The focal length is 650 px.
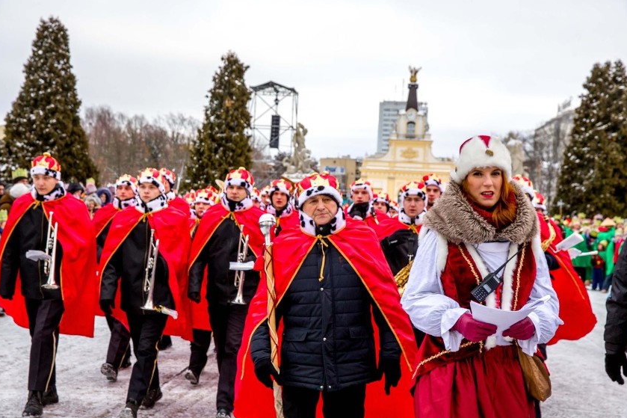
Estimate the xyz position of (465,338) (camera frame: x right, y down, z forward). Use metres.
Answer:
(0.74, 0.63, 3.18)

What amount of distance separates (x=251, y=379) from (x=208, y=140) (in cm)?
3080

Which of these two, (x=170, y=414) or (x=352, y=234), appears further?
(x=170, y=414)

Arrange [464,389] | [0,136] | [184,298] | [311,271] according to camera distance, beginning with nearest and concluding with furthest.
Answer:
1. [464,389]
2. [311,271]
3. [184,298]
4. [0,136]

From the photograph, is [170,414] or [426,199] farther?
[426,199]

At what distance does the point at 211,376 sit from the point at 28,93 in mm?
26634

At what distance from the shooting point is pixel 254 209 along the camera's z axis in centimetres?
734

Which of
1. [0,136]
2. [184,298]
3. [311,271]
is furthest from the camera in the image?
[0,136]

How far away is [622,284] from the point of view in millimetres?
4078

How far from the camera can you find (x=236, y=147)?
115ft

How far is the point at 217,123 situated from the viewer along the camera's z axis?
35079 mm

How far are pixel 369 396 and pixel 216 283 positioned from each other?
240 centimetres

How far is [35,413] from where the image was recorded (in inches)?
235

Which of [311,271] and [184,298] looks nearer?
[311,271]

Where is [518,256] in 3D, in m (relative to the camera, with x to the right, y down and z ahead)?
(1.04, 0.24, 3.32)

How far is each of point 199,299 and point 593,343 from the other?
7784 millimetres

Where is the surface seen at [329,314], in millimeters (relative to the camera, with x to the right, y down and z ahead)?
(105, 674, 4178)

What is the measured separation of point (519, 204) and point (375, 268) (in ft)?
4.16

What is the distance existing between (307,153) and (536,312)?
3629cm

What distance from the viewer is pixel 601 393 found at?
783cm

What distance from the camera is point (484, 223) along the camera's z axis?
3254 millimetres

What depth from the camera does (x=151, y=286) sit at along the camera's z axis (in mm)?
6431

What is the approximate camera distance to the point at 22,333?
1015cm
